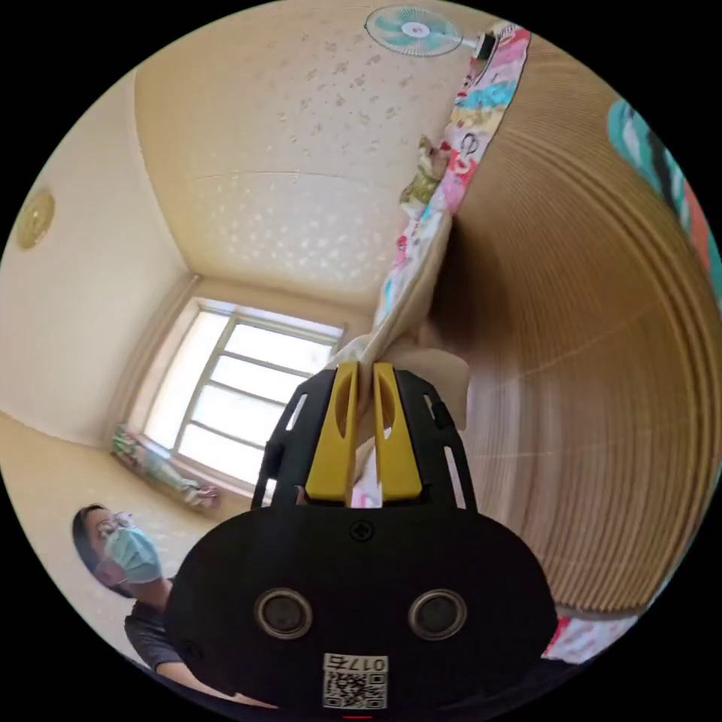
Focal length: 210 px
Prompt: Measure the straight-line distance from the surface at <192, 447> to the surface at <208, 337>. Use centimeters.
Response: Roughly 118.1 centimeters.

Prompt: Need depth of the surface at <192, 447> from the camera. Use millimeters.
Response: Roughly 1549 millimeters.

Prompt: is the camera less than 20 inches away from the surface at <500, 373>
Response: Yes.

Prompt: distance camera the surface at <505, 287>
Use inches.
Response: Roughly 10.2 inches.

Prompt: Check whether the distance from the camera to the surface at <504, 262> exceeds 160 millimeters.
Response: Yes.

